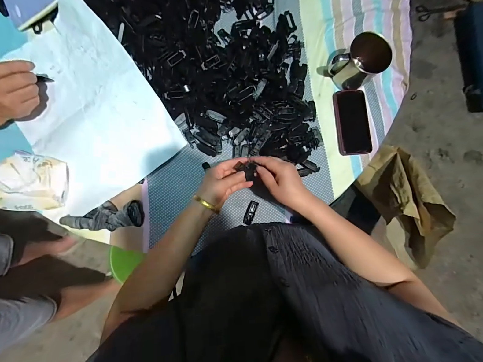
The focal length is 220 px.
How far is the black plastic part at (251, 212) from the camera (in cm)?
49.9
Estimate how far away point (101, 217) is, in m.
0.430
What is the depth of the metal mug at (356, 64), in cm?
50.1
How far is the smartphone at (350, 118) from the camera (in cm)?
53.3
